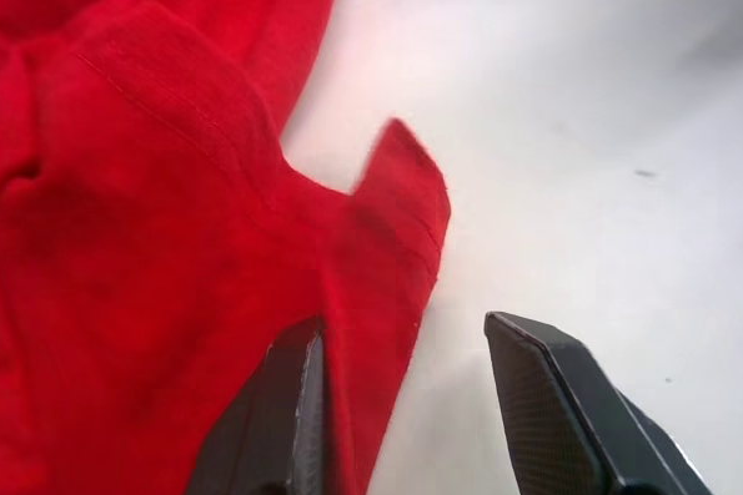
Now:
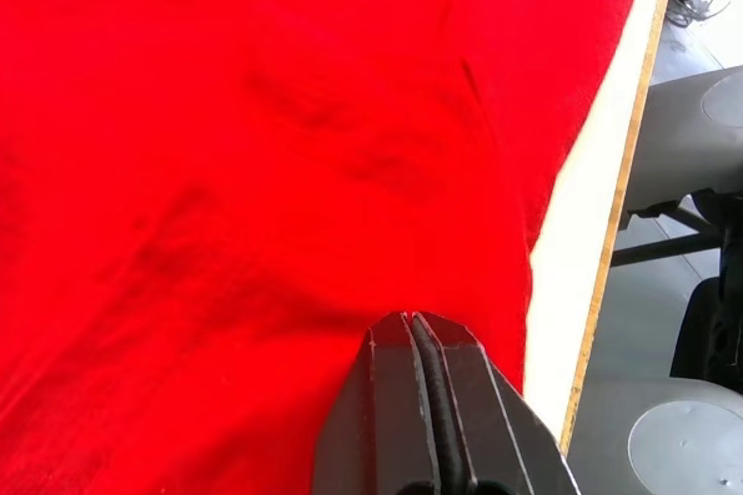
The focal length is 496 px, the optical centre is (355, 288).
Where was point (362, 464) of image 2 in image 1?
on the gripper
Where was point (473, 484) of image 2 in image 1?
on the gripper
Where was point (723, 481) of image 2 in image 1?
out of view
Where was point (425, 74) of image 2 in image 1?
out of view
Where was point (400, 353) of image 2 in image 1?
on the gripper
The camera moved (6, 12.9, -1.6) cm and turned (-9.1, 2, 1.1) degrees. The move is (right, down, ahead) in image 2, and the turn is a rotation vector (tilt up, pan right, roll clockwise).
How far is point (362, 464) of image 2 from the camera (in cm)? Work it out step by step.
Same point in image 1: it moves with the camera, so can't triangulate
Depth by eye ≈ 6.0 cm
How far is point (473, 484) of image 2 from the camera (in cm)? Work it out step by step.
Same point in image 1: it moves with the camera, so can't triangulate
Depth by eye ≈ 5.7 cm
